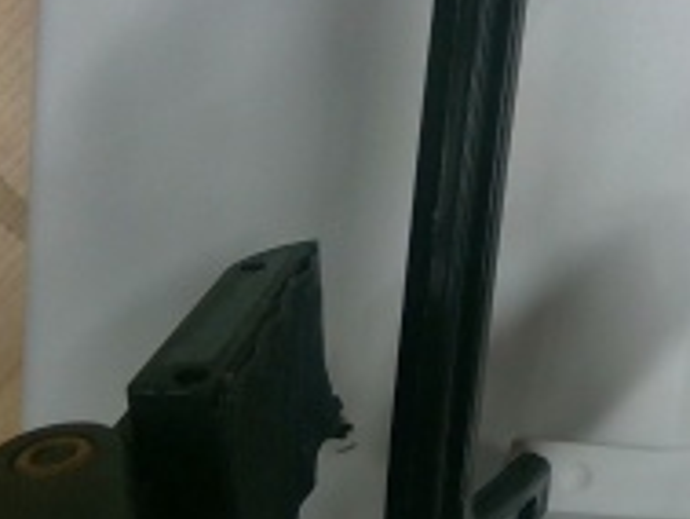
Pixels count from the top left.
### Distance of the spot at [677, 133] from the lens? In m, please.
0.126 meters

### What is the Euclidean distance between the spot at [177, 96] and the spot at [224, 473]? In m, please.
0.082 meters

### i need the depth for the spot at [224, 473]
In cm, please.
7.4 centimeters

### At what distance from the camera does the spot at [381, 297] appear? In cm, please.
12.9 centimeters

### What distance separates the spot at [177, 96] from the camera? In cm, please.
14.0 centimeters

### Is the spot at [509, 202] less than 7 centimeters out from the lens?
No

